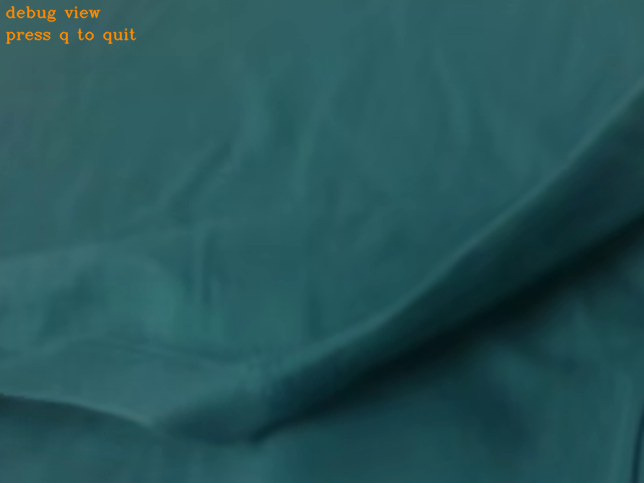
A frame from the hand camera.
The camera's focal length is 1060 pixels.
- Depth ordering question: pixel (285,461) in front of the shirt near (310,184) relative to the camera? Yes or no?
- yes
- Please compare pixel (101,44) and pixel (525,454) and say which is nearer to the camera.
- pixel (525,454)
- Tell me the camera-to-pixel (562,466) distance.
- ~25.1 centimeters
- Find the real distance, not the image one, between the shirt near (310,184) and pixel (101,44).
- ~19.9 centimeters
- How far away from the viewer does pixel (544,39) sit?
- ~36.1 centimeters
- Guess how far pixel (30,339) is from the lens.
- ~39.2 centimeters
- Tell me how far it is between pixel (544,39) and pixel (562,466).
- ~16.5 centimeters
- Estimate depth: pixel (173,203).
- ~40.7 centimeters
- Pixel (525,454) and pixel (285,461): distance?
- ~6.9 centimeters
